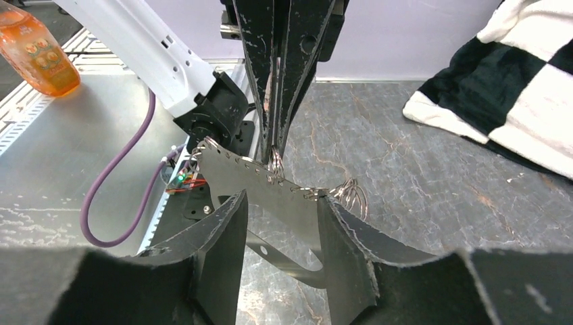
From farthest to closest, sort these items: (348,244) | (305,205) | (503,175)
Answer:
(503,175) > (305,205) > (348,244)

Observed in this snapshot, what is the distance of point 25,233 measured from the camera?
0.416 m

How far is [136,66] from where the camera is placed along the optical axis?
0.313m

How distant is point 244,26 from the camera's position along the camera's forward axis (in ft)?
0.471

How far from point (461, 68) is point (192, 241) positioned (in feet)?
1.797

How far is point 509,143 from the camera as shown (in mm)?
425

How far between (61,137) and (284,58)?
0.569 m

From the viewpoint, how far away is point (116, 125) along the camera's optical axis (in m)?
0.551

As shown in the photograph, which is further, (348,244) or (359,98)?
(359,98)

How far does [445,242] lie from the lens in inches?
14.41

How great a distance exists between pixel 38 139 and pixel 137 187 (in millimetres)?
262

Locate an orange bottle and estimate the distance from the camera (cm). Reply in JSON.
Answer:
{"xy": [37, 51], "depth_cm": 54.7}

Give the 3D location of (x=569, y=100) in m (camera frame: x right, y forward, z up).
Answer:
(0.351, 0.359, 0.078)

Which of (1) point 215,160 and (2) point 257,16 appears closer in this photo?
(2) point 257,16

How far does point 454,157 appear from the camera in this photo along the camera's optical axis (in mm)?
448

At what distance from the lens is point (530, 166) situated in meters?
0.423

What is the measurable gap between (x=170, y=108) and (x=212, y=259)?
30.5cm

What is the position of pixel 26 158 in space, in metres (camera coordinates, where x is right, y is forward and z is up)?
(-0.459, 0.514, 0.010)
